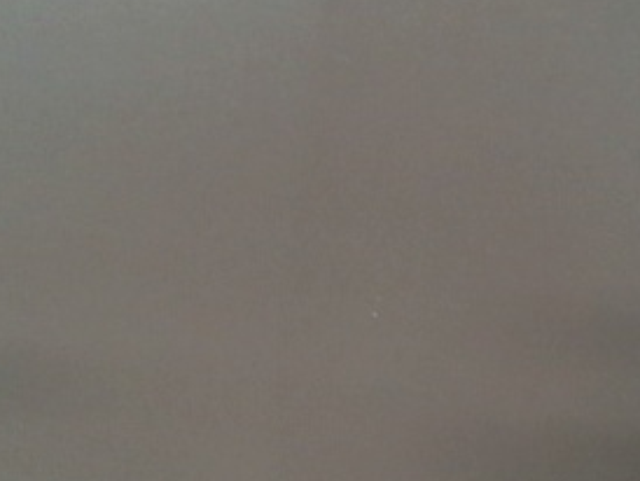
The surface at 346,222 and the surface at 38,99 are 0.202 m apart.
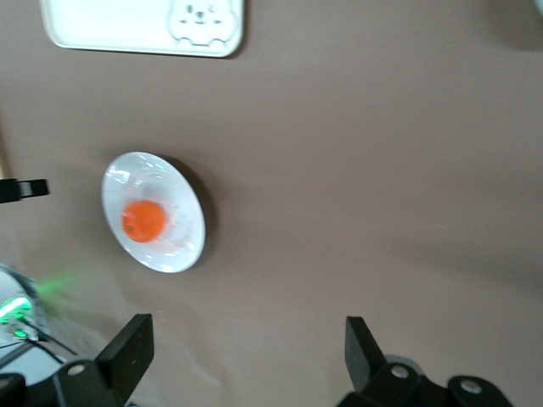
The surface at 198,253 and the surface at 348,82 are 0.355 m apart.
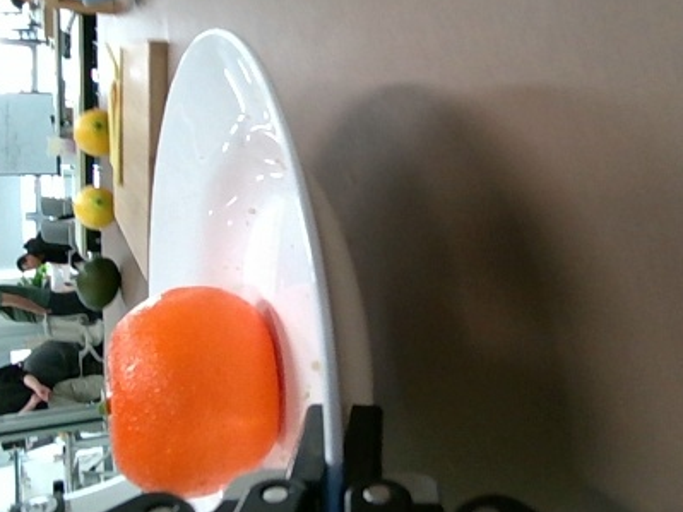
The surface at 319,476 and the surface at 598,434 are 0.065 m apart.
